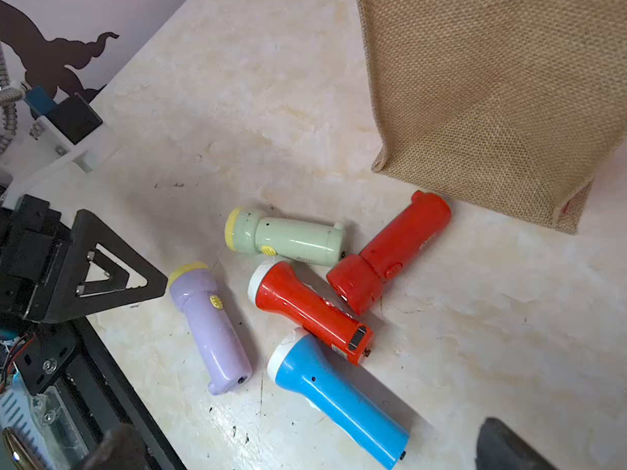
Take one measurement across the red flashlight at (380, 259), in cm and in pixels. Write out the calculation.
Actual size ≈ 12.2 cm
Endpoints: (341, 296), (444, 201)
Apparent size = √((444 - 341)² + (296 - 201)²) = 140 px
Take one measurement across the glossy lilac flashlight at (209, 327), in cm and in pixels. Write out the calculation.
Actual size ≈ 12.1 cm
Endpoints: (184, 265), (233, 387)
Apparent size = √((233 - 184)² + (387 - 265)²) = 131 px
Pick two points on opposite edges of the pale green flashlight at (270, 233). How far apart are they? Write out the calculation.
Actual size ≈ 11.9 cm
Endpoints: (225, 227), (343, 245)
Apparent size = √((343 - 225)² + (245 - 227)²) = 119 px
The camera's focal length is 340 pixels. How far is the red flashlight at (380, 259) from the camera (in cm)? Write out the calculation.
Distance from the camera = focal length · actual size / apparent size = 340 · 12.2 / 140 = 29.6 cm
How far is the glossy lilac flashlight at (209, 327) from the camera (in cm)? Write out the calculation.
Distance from the camera = focal length · actual size / apparent size = 340 · 12.1 / 131 = 31.4 cm
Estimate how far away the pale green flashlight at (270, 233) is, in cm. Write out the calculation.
Distance from the camera = focal length · actual size / apparent size = 340 · 11.9 / 119 = 34.0 cm
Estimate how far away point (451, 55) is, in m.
0.240
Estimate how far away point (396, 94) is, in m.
0.280
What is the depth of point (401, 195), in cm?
35.4
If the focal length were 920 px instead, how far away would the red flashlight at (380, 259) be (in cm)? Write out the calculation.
Distance from the camera = focal length · actual size / apparent size = 920 · 12.2 / 140 = 80.2 cm
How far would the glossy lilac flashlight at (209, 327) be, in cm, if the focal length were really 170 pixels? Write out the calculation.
Distance from the camera = focal length · actual size / apparent size = 170 · 12.1 / 131 = 15.7 cm
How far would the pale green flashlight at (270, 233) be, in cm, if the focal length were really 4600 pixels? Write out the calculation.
Distance from the camera = focal length · actual size / apparent size = 4600 · 11.9 / 119 = 460.0 cm
